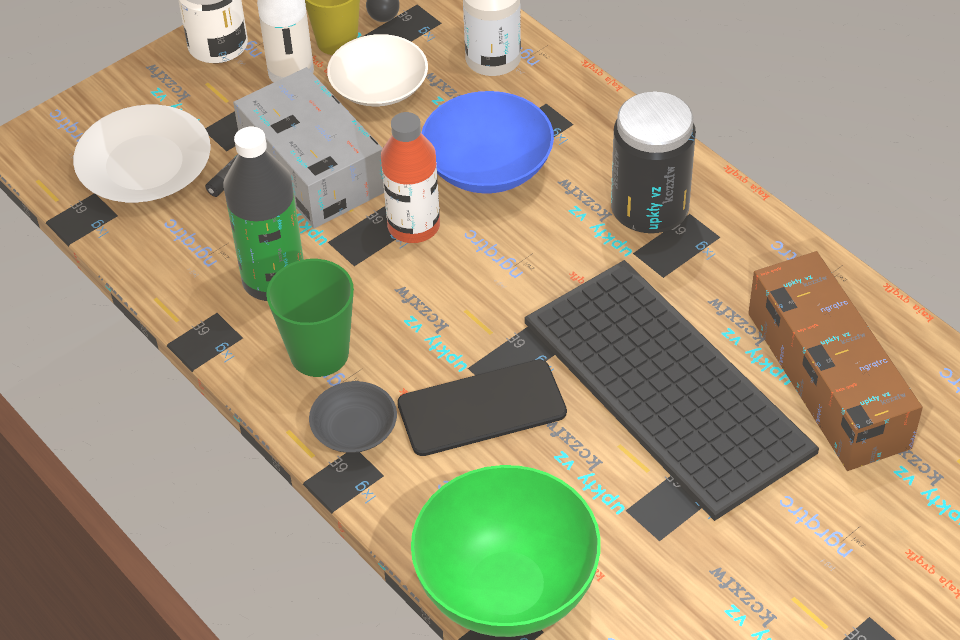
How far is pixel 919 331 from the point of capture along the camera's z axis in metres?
1.903

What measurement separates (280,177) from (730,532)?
1.826 ft

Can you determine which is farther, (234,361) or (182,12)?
(182,12)

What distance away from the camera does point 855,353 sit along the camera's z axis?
1800 millimetres

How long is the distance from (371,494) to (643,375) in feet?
0.969

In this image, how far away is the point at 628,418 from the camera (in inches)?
71.89

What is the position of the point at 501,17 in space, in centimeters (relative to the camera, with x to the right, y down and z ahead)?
(2.4, -33.8, 209.4)

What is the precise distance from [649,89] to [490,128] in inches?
39.93

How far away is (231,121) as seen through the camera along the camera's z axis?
212.4 cm

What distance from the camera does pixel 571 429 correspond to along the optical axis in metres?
1.837

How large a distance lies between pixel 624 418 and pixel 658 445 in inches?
1.80

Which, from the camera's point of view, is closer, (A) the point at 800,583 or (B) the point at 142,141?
(A) the point at 800,583

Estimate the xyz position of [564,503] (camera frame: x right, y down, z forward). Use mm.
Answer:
(78, 169, 1721)

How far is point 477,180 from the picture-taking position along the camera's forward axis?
80.67 inches

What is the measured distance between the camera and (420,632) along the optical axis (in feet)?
7.955

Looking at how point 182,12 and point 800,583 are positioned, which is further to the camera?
point 182,12

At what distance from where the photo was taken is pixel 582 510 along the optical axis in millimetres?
1702
